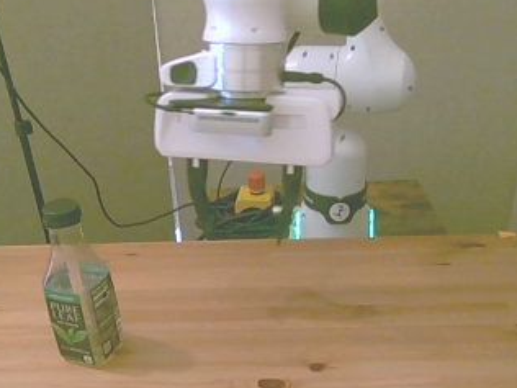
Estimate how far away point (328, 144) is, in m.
0.69
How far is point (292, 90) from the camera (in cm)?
68.3
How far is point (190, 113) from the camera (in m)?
0.71
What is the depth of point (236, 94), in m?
0.67
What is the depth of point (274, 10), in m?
0.64
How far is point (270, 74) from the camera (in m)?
0.66
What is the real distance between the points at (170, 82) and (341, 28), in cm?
19.1
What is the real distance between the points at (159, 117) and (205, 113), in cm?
5.1
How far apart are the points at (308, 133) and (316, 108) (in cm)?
2.7
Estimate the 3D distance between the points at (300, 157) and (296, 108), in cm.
5.2
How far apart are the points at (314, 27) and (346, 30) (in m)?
0.04
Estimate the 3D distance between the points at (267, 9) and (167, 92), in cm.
13.6
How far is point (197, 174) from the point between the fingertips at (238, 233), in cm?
8.6
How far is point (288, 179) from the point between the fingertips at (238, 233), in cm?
9.6
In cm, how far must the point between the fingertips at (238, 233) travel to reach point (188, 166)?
9.8
